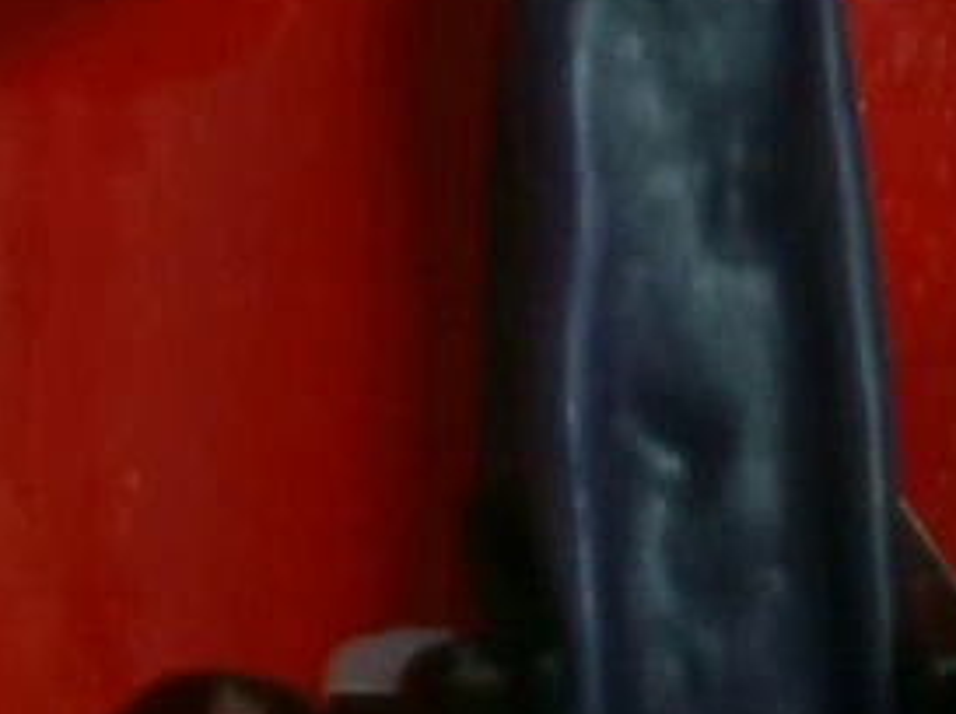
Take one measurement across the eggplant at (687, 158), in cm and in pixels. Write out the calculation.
True size ≈ 2.7 cm
Edge pixels: (505, 169), (858, 149)
Apparent size = √((858 − 505)² + (169 − 149)²) = 354 px
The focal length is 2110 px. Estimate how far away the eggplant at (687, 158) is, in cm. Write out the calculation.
Depth = focal length × true size / apparent size = 2110 × 2.7 / 354 = 16.1 cm
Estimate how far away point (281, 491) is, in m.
0.221
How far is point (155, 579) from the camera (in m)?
0.221
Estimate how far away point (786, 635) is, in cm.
14.9
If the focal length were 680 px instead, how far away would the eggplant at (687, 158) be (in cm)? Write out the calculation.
Depth = focal length × true size / apparent size = 680 × 2.7 / 354 = 5.2 cm
